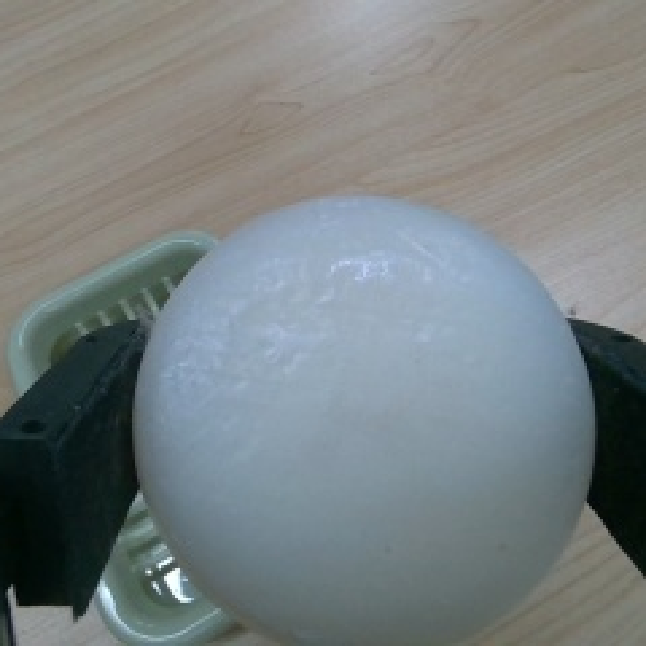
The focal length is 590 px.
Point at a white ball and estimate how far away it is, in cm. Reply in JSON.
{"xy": [367, 423], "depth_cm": 7.1}
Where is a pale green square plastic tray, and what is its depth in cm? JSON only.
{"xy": [154, 609], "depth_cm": 16.4}
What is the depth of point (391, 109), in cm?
26.4
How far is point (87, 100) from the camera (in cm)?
27.6
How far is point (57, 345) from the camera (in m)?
0.205
